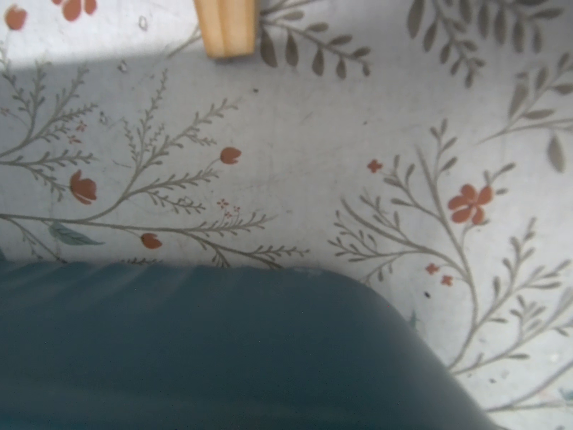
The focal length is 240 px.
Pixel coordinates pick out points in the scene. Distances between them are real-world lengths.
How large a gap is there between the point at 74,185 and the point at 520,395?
7.43 inches

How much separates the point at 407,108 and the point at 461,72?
0.056 feet

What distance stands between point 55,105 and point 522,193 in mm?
165

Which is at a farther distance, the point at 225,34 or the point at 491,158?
the point at 491,158

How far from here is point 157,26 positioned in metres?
0.07

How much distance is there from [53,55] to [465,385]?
0.632 feet

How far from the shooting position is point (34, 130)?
0.08 meters

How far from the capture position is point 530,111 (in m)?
0.08

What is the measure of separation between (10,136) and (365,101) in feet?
0.44

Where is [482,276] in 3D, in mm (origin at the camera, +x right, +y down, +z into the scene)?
(68, 20, 92)

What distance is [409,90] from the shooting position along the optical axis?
7.9cm

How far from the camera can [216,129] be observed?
82mm

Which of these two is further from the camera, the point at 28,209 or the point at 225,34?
the point at 28,209

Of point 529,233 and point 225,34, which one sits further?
point 529,233

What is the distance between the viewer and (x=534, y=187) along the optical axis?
0.09 m

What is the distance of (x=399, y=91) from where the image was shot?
0.258ft

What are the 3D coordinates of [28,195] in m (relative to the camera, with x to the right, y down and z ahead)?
(-0.107, -0.007, 0.089)

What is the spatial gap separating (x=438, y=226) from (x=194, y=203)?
3.42 inches

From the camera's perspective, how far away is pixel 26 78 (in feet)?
0.26

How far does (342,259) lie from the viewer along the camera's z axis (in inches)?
3.60

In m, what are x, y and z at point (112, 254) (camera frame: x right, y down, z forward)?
(-0.072, 0.015, 0.093)
